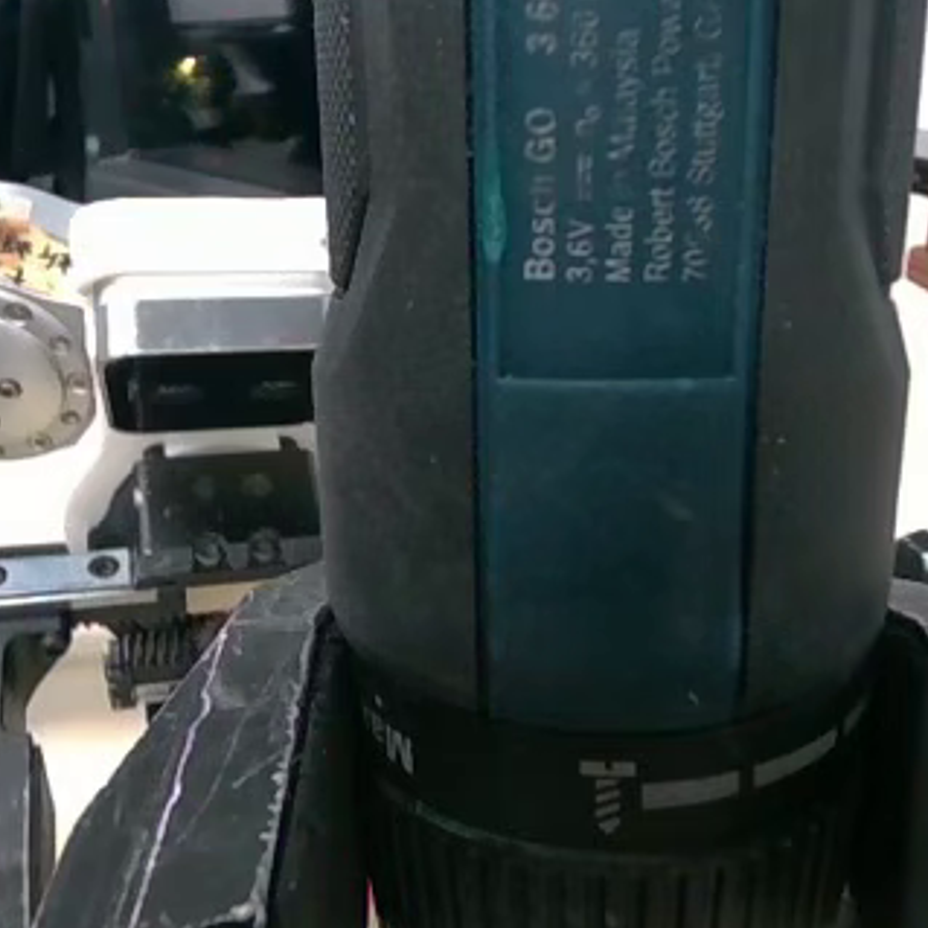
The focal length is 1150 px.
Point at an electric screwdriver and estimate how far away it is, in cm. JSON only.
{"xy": [624, 1], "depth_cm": 5.8}
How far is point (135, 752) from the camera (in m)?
0.066
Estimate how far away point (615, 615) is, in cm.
6.4
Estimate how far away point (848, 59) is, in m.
0.060
